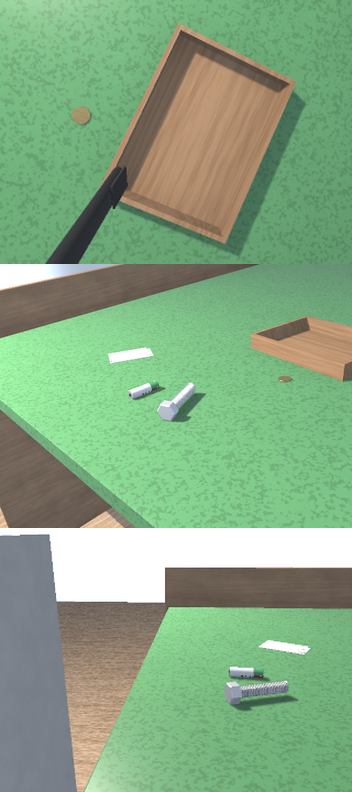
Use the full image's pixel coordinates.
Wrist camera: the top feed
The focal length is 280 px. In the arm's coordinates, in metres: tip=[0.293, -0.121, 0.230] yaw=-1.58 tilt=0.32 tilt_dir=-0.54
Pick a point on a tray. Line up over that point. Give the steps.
Tray: pixel (201, 134)
Where the gripper would land: (195, 130)
Error right in the picture ~ 0.007 m
Error up in the picture ~ -0.005 m
Picture right, in the arm's axes = (cos(yaw), sin(yaw)) = (cos(-1.58), sin(-1.58)) = (-0.009, -1.000)
Picture up, in the arm's axes = (-sin(yaw), cos(yaw)) = (1.000, -0.009)
Move = error right * picture right + error up * picture up = 0.007 * (-0.009, -1.000) + (-0.005) * (1.000, -0.009) = (-0.005, -0.007) m
Target = tip + move = (0.293, -0.121) + (-0.005, -0.007) = (0.288, -0.128) m
Length of the move = sqrt((-0.005)**2 + (-0.007)**2) = 0.009 m
Lined up already (within 0.02 m)? 0.009 < 0.02, so yes
